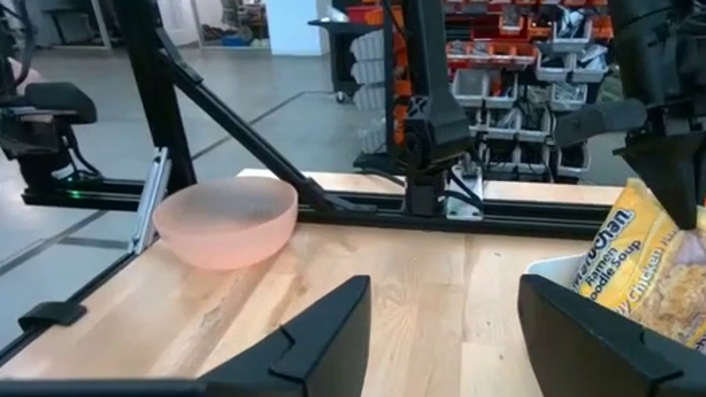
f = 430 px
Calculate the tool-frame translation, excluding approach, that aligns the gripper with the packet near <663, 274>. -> right 19.3 cm, down 10.4 cm
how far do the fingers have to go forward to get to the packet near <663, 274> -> 20.3 cm
